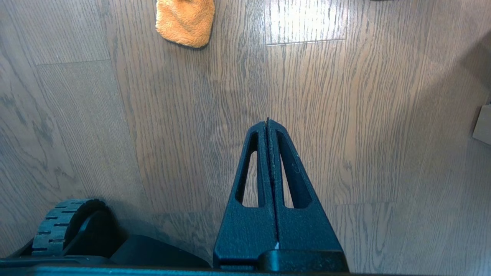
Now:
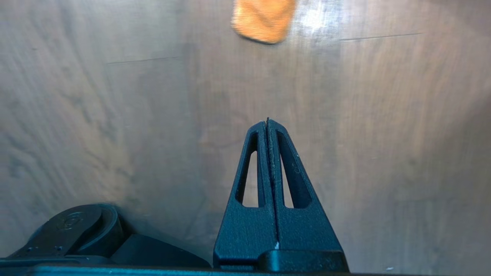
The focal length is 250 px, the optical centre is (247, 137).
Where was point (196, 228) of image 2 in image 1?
[140, 229]
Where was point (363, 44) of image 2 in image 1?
[288, 49]
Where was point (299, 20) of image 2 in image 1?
[223, 25]
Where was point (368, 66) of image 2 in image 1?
[294, 71]
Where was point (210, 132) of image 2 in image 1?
[144, 134]
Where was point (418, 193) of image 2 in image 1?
[356, 196]
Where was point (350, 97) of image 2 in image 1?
[279, 101]
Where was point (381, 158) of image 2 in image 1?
[315, 162]
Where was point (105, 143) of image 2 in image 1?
[42, 144]
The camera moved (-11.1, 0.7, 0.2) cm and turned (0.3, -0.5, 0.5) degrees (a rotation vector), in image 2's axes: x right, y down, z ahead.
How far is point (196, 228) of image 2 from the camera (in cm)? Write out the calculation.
Same point in image 1: (140, 229)
Lens distortion: small
Corrected for the turn = (140, 229) rotated by (-0.3, 0.5, -0.5) degrees = (143, 231)
Disparity in x = 143 - 196 = -53 px
Pixels from centre = 143 - 247 = -104 px
Depth = (focal length · move right - pixels from centre · move ahead) / disparity = (250 · (-11.1) - (-104) · 0.2) / (-53) = (-2775 - (-20.8)) / (-53) = -2754.2 / (-53) = 52.0 cm
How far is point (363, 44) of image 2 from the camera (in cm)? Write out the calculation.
Same point in image 1: (288, 49)
Lens distortion: small
Corrected for the turn = (288, 49) rotated by (-0.3, 0.5, -0.5) degrees = (289, 50)
Disparity in x = 289 - 363 = -74 px
Pixels from centre = 289 - 247 = 42 px
Depth = (focal length · move right - pixels from centre · move ahead) / disparity = (250 · (-11.1) - 42 · 0.2) / (-74) = (-2775 - 8.4) / (-74) = -2783.4 / (-74) = 37.6 cm
